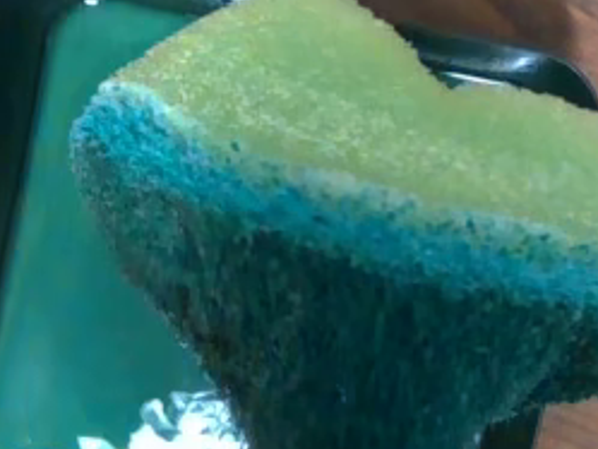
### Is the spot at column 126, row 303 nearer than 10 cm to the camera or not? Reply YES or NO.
NO

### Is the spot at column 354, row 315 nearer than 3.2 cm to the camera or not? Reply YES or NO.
NO

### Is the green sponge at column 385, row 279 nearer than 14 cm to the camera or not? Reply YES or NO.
YES

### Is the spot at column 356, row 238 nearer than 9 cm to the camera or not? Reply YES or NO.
YES

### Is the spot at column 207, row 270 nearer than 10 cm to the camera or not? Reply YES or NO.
YES

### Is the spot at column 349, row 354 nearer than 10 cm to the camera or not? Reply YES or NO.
YES

